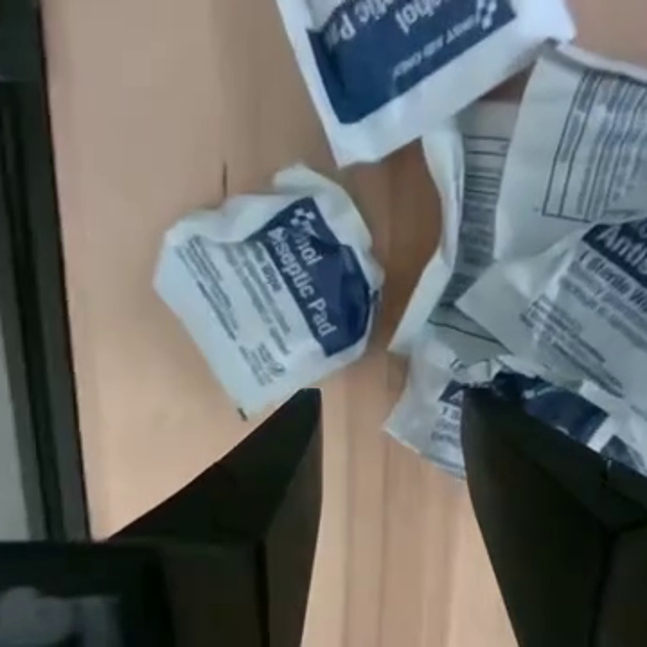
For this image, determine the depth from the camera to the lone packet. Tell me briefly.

That's 0.125 m.

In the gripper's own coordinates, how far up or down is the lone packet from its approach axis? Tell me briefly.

Around 0.015 m up, I think.

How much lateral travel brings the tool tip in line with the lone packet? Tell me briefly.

About 0.028 m left.

